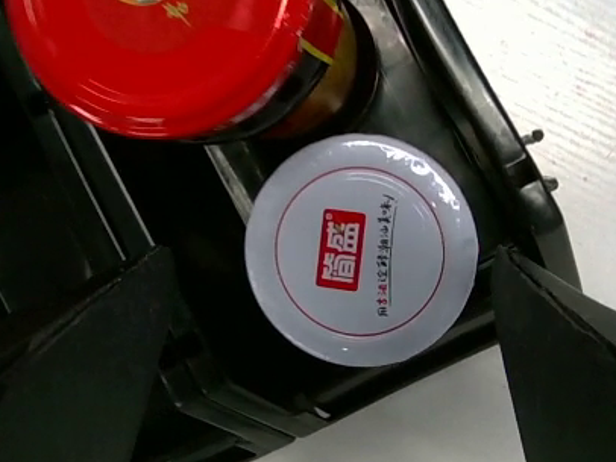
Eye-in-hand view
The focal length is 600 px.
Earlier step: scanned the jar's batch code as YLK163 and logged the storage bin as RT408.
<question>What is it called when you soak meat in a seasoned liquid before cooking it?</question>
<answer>Marinating</answer>
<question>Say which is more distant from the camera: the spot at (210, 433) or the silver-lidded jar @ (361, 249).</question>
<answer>The spot at (210, 433)</answer>
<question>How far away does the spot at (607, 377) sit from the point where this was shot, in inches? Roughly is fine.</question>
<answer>3 inches</answer>
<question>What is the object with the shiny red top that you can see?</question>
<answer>It is a jar with a red lid.</answer>
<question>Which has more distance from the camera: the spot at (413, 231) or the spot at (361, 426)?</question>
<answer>The spot at (361, 426)</answer>
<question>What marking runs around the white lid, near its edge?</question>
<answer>A thin red circle</answer>
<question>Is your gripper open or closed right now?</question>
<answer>Your gripper is open.</answer>
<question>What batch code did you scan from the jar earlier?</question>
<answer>YLK163</answer>
